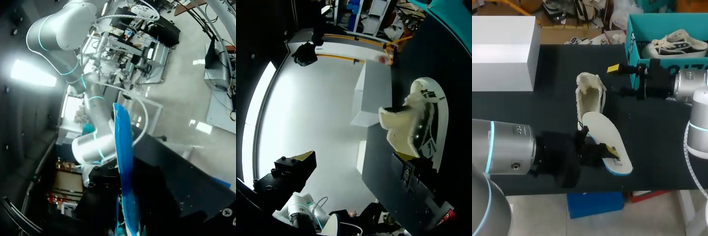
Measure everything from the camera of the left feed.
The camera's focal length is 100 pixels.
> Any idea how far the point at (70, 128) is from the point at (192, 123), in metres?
6.70m
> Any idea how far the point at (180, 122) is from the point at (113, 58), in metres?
3.45m
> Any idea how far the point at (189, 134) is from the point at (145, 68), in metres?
1.65m
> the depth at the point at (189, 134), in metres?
0.93m
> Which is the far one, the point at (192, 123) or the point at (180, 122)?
the point at (180, 122)
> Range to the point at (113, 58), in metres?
3.47m
